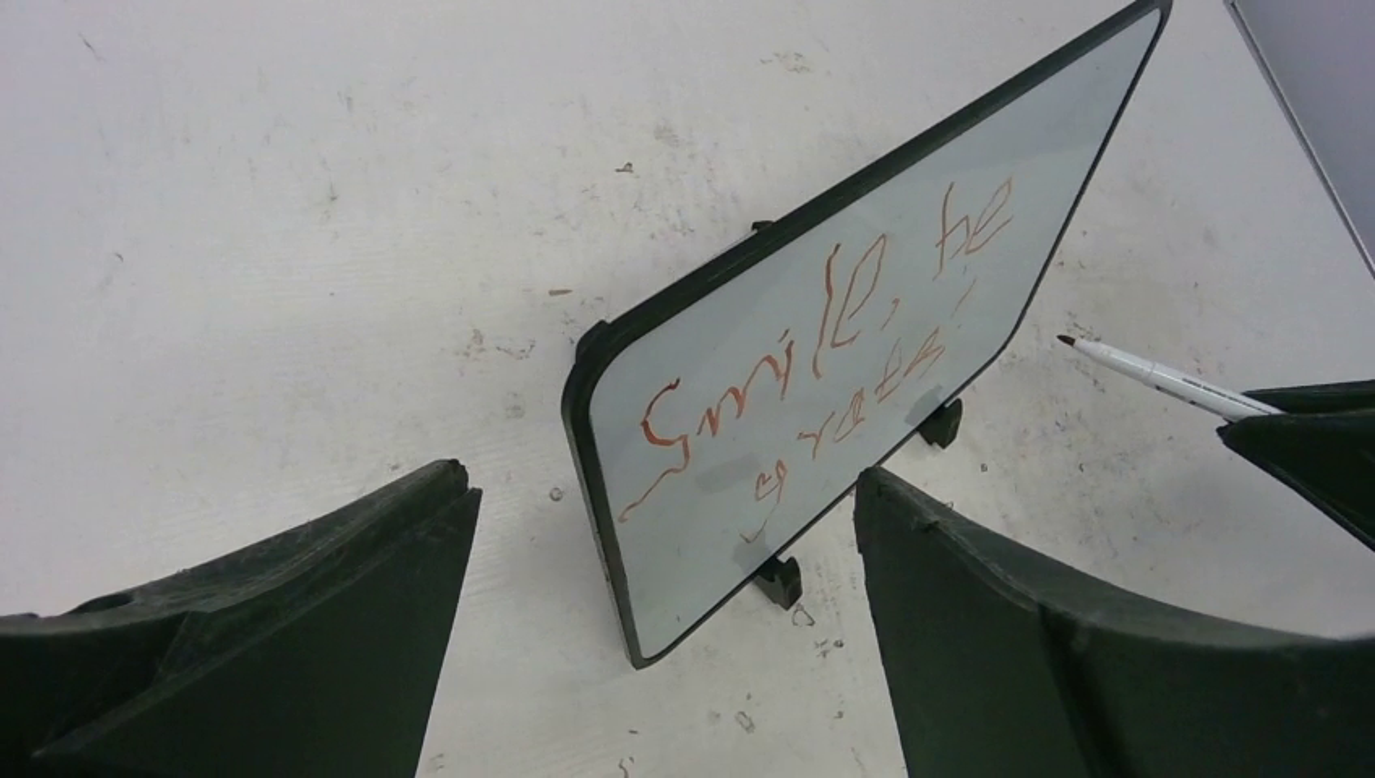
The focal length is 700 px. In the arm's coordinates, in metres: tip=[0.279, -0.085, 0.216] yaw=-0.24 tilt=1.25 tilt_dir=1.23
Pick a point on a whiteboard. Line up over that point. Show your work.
Whiteboard: pixel (771, 373)
Where the gripper would land: (606, 521)
Error right in the picture: about 0.049 m
Error up in the picture: about 0.048 m
Picture right, in the arm's axes = (cos(yaw), sin(yaw)) = (cos(-0.24), sin(-0.24)) = (0.971, -0.238)
Picture up, in the arm's axes = (-sin(yaw), cos(yaw)) = (0.238, 0.971)
Move = error right * picture right + error up * picture up = 0.049 * (0.971, -0.238) + 0.048 * (0.238, 0.971) = (0.059, 0.035) m
Goal = tip + move = (0.279, -0.085) + (0.059, 0.035) = (0.338, -0.050) m
Length of the move = sqrt(0.059^2 + 0.035^2) = 0.069 m
Lined up already (within 0.02 m)? 0.069 >= 0.02, so no
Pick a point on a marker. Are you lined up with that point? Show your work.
Marker: pixel (1234, 406)
Where the gripper would land: (606, 521)
Error right in the picture: about 0.234 m
Error up in the picture: about 0.054 m
Picture right, in the arm's axes = (cos(yaw), sin(yaw)) = (cos(-0.24), sin(-0.24)) = (0.971, -0.238)
Picture up, in the arm's axes = (-sin(yaw), cos(yaw)) = (0.238, 0.971)
Move = error right * picture right + error up * picture up = 0.234 * (0.971, -0.238) + 0.054 * (0.238, 0.971) = (0.240, -0.003) m
Goal = tip + move = (0.279, -0.085) + (0.240, -0.003) = (0.519, -0.088) m
Length of the move = sqrt(0.240^2 + (-0.003)^2) = 0.240 m
Lined up (within 0.02 m)? 0.240 >= 0.02, so no
